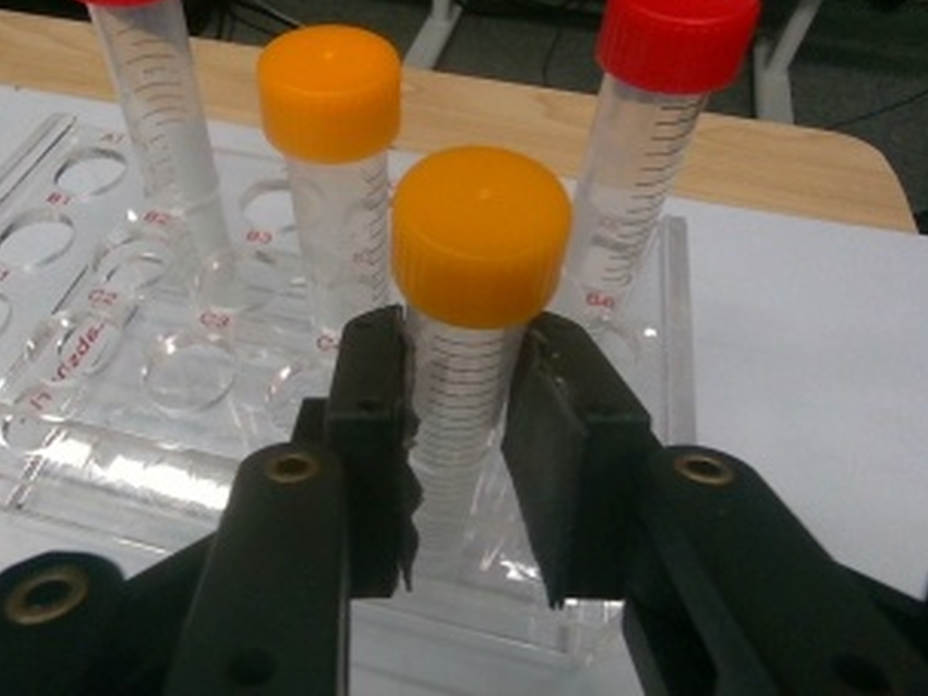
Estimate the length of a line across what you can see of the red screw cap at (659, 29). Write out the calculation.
True size ~ 2.0 cm
Edges: (602, 29), (752, 29)
Size in pixels = 752 - 602 = 150 px
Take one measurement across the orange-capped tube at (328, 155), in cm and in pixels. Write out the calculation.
True size ~ 5.7 cm
Edges: (328, 25), (328, 346)
Size in pixels = 346 - 25 = 321 px
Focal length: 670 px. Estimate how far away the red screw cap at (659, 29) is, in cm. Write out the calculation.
Distance from the camera = focal length * true size / size in pixels = 670 * 2.0 / 150 = 8.9 cm
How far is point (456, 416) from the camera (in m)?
0.09
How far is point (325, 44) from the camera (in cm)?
9.5
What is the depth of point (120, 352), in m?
0.13
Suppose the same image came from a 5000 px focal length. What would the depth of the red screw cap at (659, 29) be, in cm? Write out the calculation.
Distance from the camera = focal length * true size / size in pixels = 5000 * 2.0 / 150 = 66.7 cm
